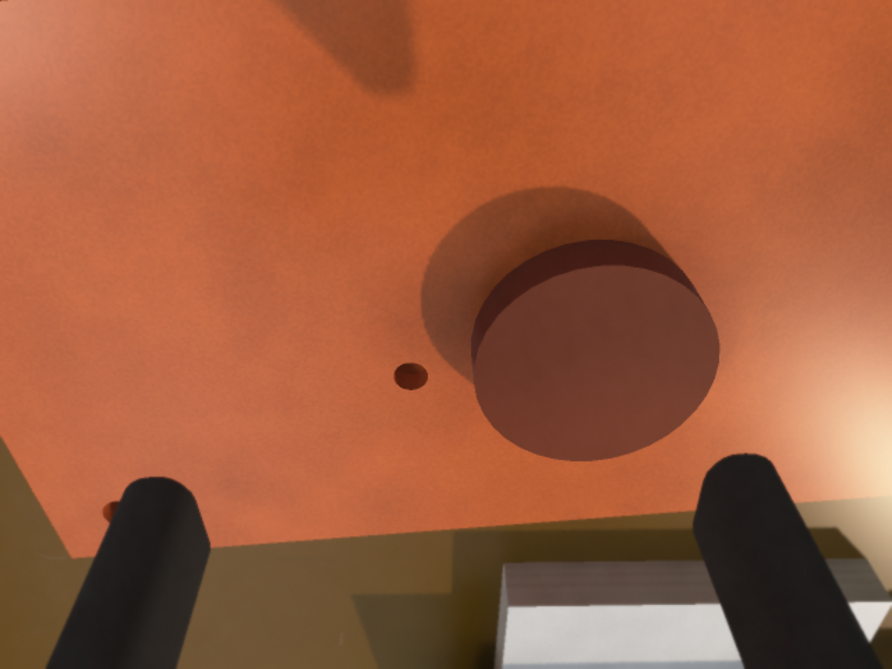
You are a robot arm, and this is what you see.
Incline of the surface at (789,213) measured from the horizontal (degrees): 0
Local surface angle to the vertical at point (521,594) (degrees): 0
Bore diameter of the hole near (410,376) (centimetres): 0.7
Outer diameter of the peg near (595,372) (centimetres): 4.5
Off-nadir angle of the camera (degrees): 35
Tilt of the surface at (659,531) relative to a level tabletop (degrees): 0
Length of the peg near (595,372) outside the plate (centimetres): 0.9
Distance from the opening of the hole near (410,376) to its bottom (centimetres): 0.5
